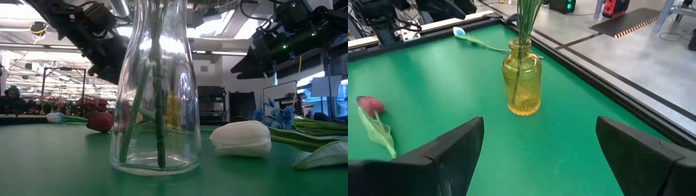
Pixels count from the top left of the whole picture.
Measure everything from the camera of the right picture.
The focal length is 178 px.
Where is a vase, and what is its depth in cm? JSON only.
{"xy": [522, 82], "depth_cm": 26.5}
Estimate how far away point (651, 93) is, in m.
1.421
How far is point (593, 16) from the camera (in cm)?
279.1
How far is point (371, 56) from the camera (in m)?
0.533
